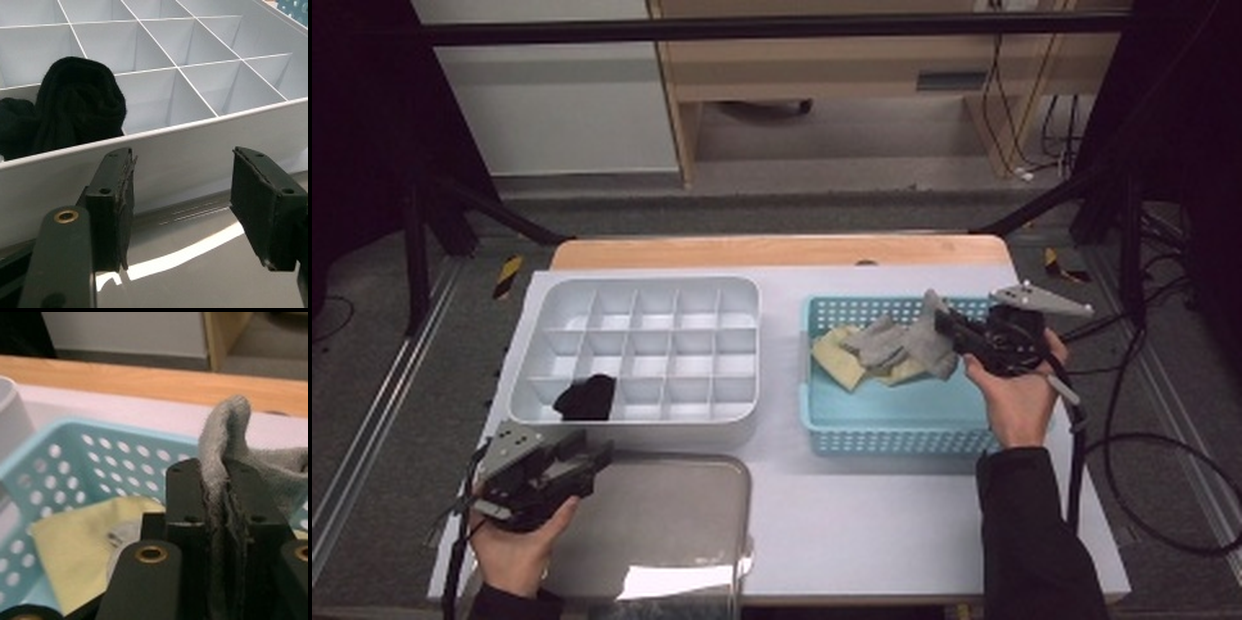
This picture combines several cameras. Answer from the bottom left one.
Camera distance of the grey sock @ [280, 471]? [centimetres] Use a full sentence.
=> Measured from the camera, the grey sock @ [280, 471] is 14 centimeters away.
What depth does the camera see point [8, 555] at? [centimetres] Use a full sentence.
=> Point [8, 555] is at a depth of 25 centimeters.
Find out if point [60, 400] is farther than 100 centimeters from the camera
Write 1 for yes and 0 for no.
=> 0
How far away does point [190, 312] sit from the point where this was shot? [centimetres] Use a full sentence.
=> From the viewpoint of this photo, point [190, 312] is 145 centimeters away.
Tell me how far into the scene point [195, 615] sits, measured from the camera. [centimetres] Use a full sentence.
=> The distance between the lens and point [195, 615] is 8 centimeters.
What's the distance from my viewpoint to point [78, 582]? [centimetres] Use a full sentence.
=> Point [78, 582] is at a depth of 24 centimeters.
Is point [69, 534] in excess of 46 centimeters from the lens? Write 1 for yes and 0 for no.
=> 0
